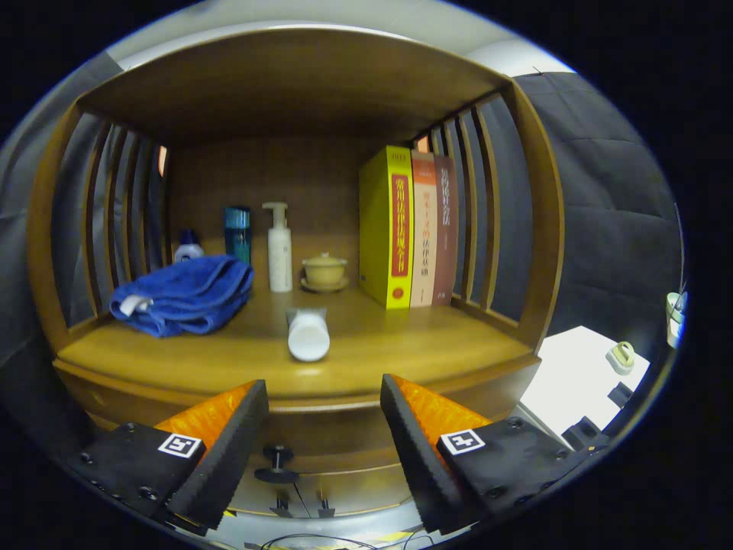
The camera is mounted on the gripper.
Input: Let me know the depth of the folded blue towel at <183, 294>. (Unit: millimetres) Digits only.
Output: 229
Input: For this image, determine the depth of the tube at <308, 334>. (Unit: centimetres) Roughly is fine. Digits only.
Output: 20
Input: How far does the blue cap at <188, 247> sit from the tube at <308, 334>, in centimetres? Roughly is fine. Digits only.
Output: 36
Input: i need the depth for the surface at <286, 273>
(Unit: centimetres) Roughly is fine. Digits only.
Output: 45
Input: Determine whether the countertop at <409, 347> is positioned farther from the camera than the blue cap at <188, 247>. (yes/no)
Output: no
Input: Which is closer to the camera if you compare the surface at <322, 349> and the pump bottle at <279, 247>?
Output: surface at <322, 349>
